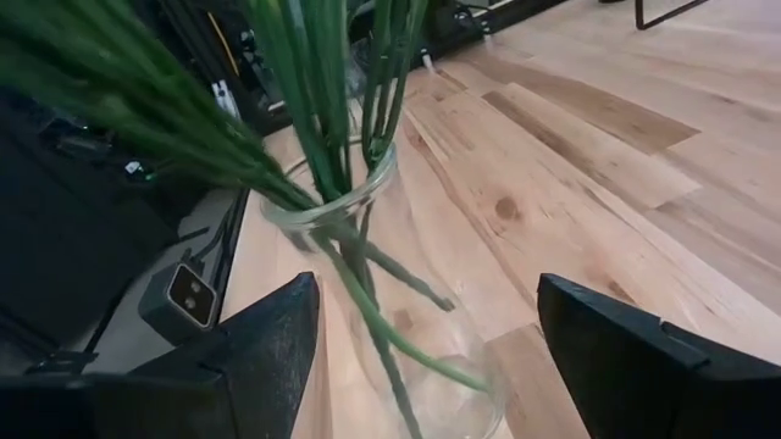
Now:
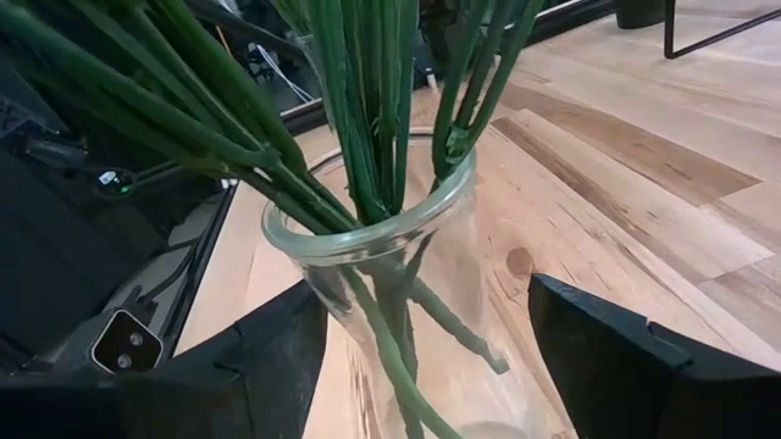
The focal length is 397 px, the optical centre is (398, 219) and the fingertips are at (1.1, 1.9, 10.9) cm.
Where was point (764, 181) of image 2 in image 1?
[703, 131]
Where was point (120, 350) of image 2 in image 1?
[186, 294]
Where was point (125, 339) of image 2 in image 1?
[188, 286]
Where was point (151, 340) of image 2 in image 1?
[206, 290]
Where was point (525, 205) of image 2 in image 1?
[510, 164]
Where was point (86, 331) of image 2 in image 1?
[157, 279]
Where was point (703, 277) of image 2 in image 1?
[647, 207]
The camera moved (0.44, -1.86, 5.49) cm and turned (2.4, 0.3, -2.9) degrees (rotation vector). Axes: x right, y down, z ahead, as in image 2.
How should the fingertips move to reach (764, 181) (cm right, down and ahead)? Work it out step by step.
In image 1: (703, 131)
Lens distortion: small
With the camera's turn undone = (703, 131) rotated by (-2.4, -0.3, 2.9) degrees = (701, 164)
Shift in x = 701 - 764 = -63 px
Pixels from centre = 701 - 398 = 303 px
Depth = (focal length × move right - pixels from centre × move ahead) / shift = (397 × 0.44 - 303 × 5.49) / (-63) = (174.68 - 1663.47) / (-63) = -1488.79 / (-63) = 23.6 cm
Right of the camera ≈ 22.1 cm
Down from the camera ≈ -2.3 cm
Offset = (right, down, depth) - fingertips = (22.1, -2.3, 23.6) - (1.1, 1.9, 10.9) = (21.0, -4.2, 12.7) cm
Is that point where the fingertips would close? no
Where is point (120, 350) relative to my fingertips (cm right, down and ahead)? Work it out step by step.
In image 1: (186, 294)
Lens distortion: small
With the camera's turn undone = (186, 294) rotated by (-2.4, -0.3, 2.9) degrees = (178, 301)
Shift in x = 178 - 120 = 58 px
Pixels from centre = 178 - 398 = -220 px
Depth = (focal length × move right - pixels from centre × move ahead) / shift = (397 × 0.44 - (-220) × 5.49) / 58 = (174.68 - (-1207.8)) / 58 = 1382.48 / 58 = 23.8 cm
Right of the camera ≈ -17.0 cm
Down from the camera ≈ 8.0 cm
Offset = (right, down, depth) - fingertips = (-17.0, 8.0, 23.8) - (1.1, 1.9, 10.9) = (-18.1, 6.1, 12.9) cm
Is that point where the fingertips would close? no
